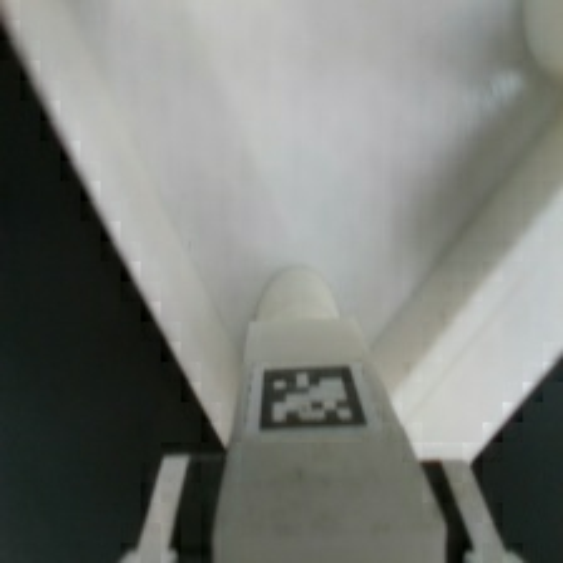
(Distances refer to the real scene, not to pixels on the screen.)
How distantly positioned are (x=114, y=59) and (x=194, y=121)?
2.8cm

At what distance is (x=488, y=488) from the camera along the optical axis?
0.162 m

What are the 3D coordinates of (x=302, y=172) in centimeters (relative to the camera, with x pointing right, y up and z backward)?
(0.6, 2.1, -13.8)

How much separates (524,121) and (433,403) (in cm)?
6.5

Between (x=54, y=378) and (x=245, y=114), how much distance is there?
0.092m

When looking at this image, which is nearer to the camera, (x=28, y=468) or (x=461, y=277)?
(x=461, y=277)

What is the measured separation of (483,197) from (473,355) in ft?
0.121

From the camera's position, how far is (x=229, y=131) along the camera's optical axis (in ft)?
0.444

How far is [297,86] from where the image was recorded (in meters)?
0.134

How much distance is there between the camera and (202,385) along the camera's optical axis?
4.75 inches

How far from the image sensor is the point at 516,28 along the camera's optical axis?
133 mm

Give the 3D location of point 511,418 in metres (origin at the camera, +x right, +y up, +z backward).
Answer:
(0.089, -0.031, -0.158)

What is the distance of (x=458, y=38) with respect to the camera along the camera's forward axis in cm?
13.3

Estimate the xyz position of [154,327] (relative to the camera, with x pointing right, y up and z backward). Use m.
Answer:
(-0.049, -0.011, -0.148)

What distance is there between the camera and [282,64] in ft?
0.435

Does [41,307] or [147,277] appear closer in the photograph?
[147,277]

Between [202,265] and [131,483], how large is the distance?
6.0 cm

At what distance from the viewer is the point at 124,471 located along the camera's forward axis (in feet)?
0.518

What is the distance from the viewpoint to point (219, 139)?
13.6 cm

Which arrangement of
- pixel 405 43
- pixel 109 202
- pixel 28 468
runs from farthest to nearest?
pixel 28 468 → pixel 405 43 → pixel 109 202

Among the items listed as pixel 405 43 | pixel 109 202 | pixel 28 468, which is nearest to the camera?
pixel 109 202

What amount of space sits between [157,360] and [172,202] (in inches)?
1.41
